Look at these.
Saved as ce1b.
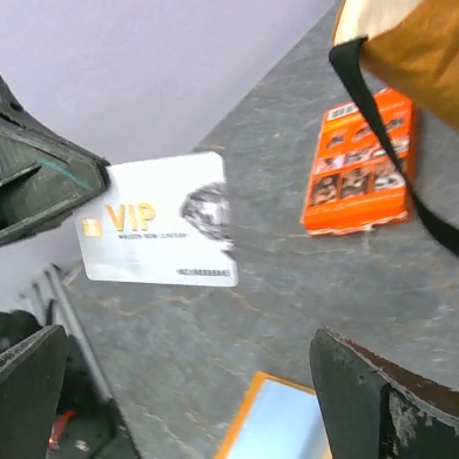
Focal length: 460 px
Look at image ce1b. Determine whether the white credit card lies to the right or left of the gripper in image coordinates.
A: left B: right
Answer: A
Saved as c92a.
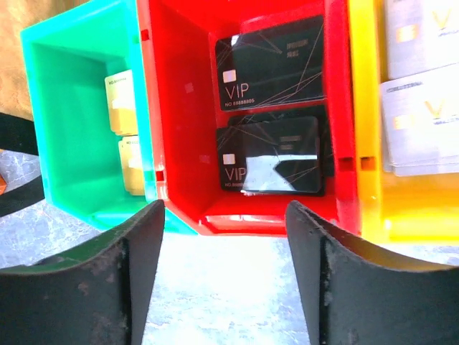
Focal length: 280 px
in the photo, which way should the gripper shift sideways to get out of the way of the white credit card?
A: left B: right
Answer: A
